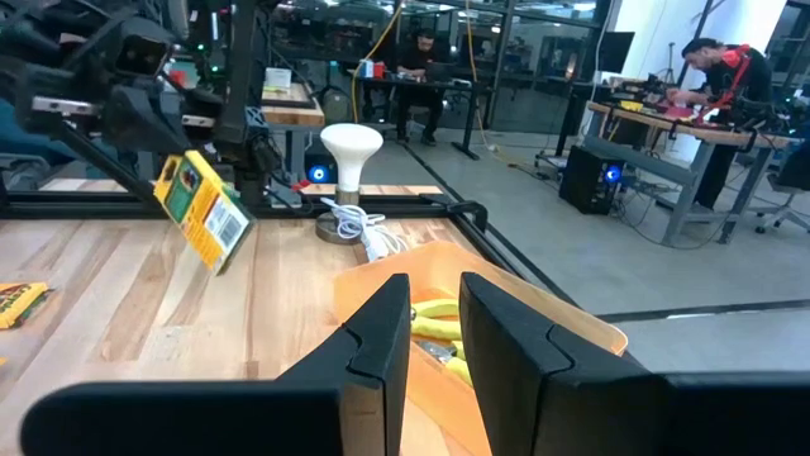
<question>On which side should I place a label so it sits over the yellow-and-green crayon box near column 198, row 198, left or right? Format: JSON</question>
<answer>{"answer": "left"}</answer>
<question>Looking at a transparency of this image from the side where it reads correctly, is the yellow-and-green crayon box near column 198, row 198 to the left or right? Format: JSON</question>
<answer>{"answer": "left"}</answer>
